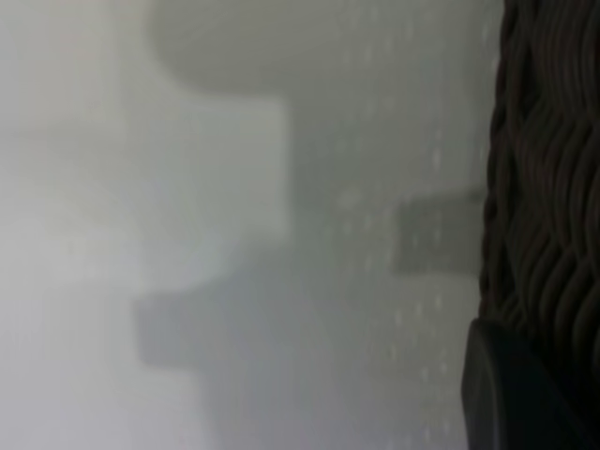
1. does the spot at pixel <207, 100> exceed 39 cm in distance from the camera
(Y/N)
N
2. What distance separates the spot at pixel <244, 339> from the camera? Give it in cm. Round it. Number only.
17
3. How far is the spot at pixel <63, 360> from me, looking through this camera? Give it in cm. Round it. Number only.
17
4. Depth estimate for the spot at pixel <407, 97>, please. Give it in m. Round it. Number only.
0.16
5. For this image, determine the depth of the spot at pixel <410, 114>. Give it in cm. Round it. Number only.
16
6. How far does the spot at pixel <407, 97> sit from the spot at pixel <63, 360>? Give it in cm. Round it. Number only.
13
